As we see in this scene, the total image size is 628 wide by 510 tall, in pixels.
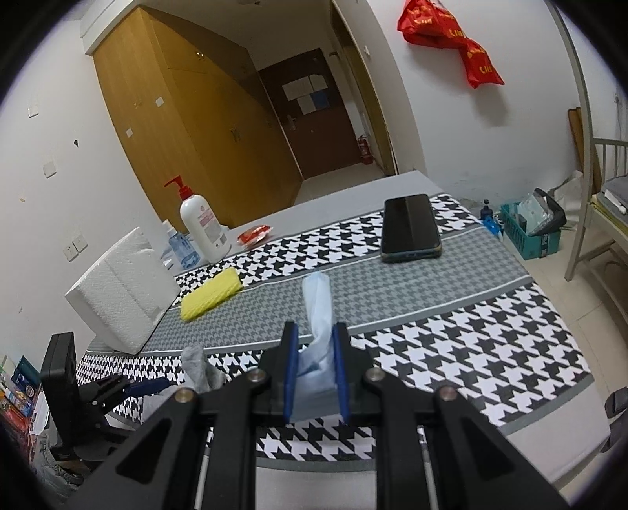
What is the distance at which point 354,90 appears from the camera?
246.7cm

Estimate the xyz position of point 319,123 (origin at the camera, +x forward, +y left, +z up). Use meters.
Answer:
(3.264, -0.077, 2.231)

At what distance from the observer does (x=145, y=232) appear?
141.0 centimetres

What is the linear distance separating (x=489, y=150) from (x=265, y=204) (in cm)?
189.3

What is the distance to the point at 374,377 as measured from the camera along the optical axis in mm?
75

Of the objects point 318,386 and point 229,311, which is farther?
point 229,311

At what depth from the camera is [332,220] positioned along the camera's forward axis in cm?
43.1

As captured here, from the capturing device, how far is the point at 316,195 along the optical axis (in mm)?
3017

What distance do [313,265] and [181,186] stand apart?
1.031 ft

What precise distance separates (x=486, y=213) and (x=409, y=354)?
142.2cm

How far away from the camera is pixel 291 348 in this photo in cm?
9.4

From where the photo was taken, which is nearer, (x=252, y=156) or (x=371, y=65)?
(x=371, y=65)

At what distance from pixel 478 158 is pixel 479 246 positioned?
1.240 meters

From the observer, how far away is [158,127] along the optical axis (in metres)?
1.144

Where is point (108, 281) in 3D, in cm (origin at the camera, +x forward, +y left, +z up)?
(28.2, 33.4, -2.4)

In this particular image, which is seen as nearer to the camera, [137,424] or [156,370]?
[137,424]

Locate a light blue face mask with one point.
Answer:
(318, 310)

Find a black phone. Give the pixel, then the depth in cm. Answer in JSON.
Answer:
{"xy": [410, 228], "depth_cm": 29.9}

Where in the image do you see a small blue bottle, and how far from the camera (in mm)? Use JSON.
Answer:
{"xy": [181, 245], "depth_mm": 499}

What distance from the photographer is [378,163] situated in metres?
2.998
